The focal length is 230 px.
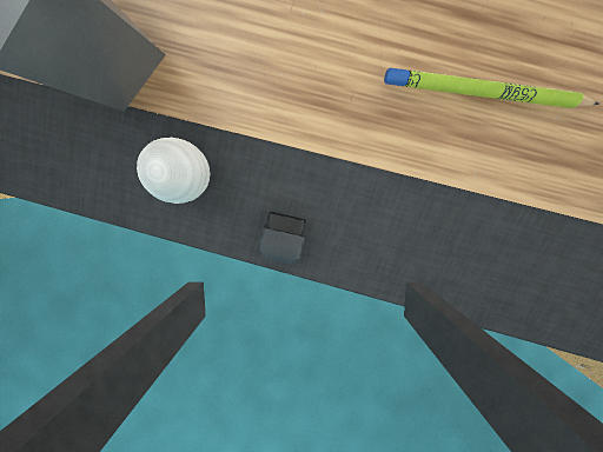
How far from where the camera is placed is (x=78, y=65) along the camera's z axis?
0.114 m

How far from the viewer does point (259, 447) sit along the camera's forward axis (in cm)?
27.9

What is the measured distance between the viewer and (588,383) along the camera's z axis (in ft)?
2.097

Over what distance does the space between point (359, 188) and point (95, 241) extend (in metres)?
0.726

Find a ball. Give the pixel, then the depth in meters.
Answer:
(173, 170), 0.129 meters

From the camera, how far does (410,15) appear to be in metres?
0.141

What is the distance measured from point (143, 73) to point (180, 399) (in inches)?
14.26

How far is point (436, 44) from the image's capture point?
0.474 ft

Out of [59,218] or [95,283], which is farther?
[59,218]

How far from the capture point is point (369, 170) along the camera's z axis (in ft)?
0.535

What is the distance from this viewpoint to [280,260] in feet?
0.549

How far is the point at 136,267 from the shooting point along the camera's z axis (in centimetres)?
55.0

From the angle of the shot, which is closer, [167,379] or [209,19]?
[209,19]

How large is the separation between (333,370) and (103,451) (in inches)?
12.68

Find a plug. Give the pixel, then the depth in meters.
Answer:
(283, 238), 0.161 meters

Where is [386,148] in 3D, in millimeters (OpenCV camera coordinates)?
(58, -52, 159)

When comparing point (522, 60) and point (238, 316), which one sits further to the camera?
point (238, 316)

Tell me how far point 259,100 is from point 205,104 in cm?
3.6

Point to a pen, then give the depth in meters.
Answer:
(486,88), 0.142 meters

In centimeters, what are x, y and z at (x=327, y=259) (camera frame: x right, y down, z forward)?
(2.0, 2.6, 17.9)
